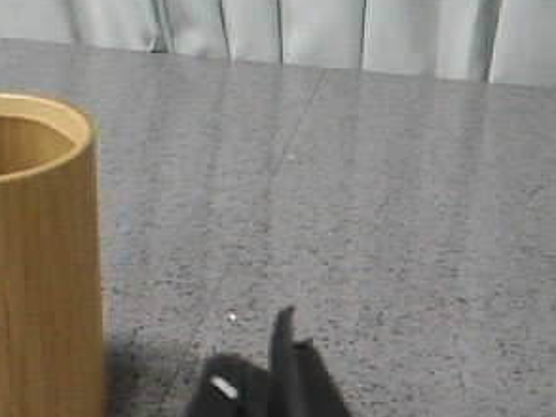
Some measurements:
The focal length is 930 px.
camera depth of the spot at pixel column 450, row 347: 445 millimetres.
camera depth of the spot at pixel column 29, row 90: 739 millimetres.
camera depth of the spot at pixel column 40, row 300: 320 millimetres.
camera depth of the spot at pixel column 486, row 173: 629 millimetres.
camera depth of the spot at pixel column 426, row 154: 655 millimetres.
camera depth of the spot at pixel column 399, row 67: 810 millimetres.
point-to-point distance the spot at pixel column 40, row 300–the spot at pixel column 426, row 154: 389 millimetres.
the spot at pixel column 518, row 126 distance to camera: 709 millimetres.
